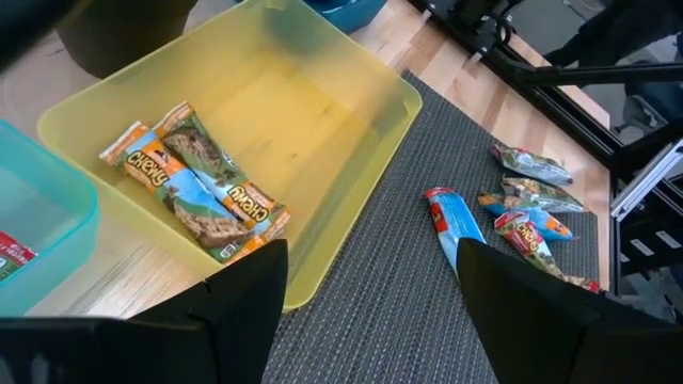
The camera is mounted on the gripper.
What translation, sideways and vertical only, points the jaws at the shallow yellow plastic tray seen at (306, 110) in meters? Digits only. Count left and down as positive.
[+0.050, -0.015]

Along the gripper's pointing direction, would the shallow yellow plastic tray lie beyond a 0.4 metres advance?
No.

